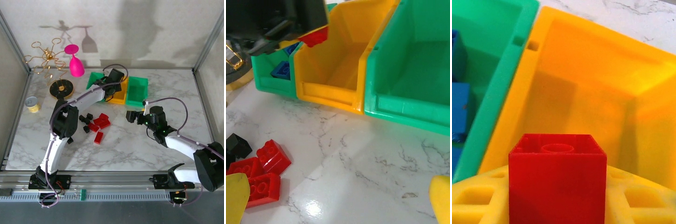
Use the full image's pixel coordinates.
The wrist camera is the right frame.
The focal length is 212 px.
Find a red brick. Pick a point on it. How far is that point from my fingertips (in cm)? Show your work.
Where the fingertips would meet: pixel (557, 176), depth ≈ 9.5 cm
Red brick: pixel (557, 192), depth ≈ 6.7 cm
Ahead = object depth - fingertip depth = 6.7 - 9.5 = -2.8 cm
Right of the fingertips ≈ 0.0 cm
Down from the fingertips ≈ -0.4 cm
Straight-line distance = √(ahead² + right² + down²) = √((-2.8)² + 0.0² + (-0.4)²) = 2.8 cm
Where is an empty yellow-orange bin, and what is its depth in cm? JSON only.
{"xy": [599, 90], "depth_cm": 21.0}
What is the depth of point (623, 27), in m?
0.248
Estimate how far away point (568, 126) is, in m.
0.200
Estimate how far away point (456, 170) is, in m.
0.104
